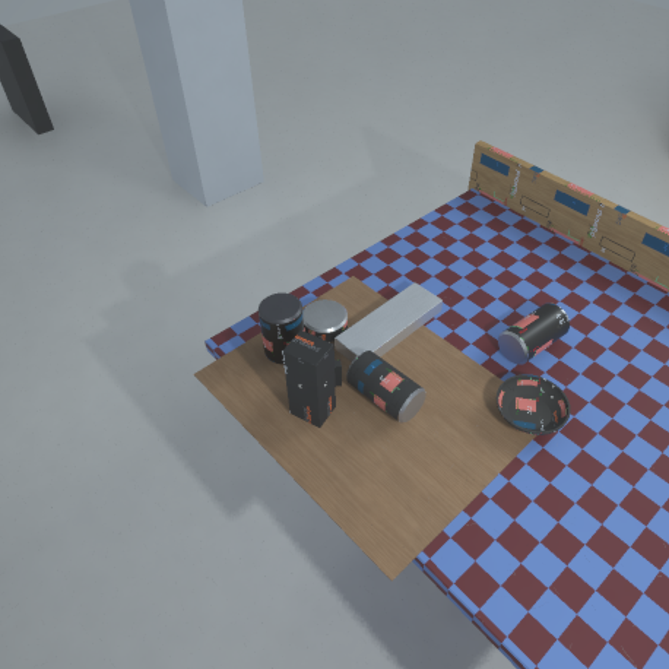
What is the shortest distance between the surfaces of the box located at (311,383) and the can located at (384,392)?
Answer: 3.7 centimeters
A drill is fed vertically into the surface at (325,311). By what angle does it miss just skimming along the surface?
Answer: 90°
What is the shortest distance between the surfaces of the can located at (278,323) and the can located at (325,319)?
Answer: 1.1 centimeters
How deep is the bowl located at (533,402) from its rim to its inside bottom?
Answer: 2.5 centimeters
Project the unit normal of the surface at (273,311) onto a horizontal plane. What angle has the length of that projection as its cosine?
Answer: 89°
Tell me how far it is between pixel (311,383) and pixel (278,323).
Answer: 14.1 centimeters
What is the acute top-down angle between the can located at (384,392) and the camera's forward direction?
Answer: 43°
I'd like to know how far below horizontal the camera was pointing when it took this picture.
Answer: 47°
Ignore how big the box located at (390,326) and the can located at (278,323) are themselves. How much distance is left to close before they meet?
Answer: 5.3 centimeters
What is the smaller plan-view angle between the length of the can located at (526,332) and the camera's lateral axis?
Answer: 37°
